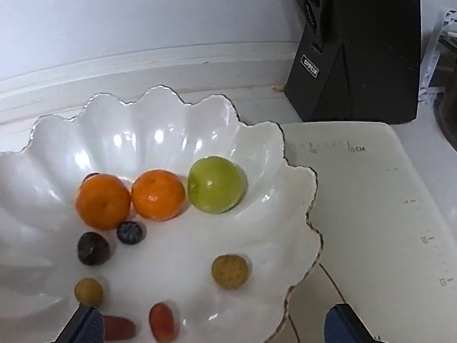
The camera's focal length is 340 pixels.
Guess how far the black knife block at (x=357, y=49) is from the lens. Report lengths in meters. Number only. 0.30
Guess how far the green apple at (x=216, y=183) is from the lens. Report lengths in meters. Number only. 0.27
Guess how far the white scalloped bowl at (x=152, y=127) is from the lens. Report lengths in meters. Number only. 0.33
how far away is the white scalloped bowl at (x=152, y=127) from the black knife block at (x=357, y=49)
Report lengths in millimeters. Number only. 229
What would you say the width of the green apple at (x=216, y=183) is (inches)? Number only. 2
